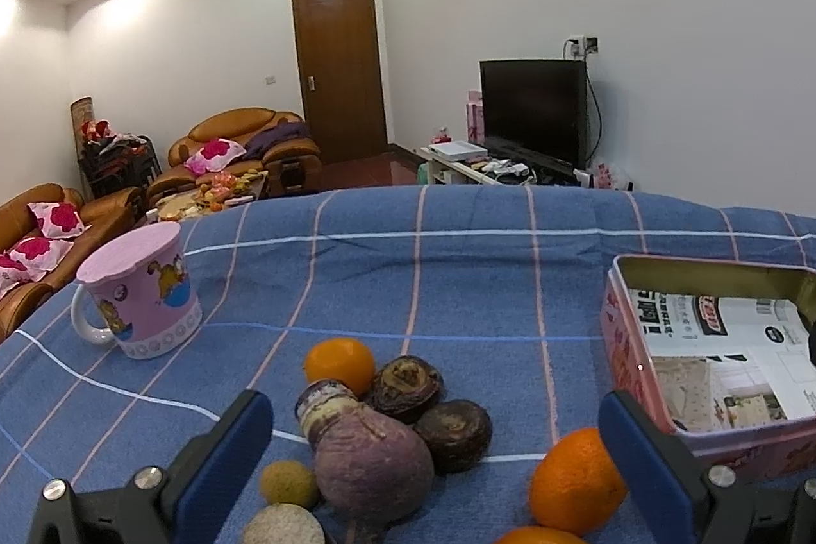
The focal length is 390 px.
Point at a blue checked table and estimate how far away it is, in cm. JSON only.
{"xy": [478, 280], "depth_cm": 28.8}
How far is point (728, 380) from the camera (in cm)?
19.0
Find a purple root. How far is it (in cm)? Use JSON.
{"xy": [374, 475], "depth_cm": 12.6}
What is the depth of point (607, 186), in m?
1.317
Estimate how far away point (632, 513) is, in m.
0.137
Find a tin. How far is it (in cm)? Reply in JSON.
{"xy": [625, 357], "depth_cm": 18.9}
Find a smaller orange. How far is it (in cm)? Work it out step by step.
Location: (340, 364)
Edge pixels: (308, 353), (375, 373)
Size in pixels = sqrt((375 - 308)**2 + (373 - 353)**2) = 70 px
Real size ~ 3.9 cm
Depth = focal length * real size / size in pixels = 390 * 3.9 / 70 = 21.7 cm
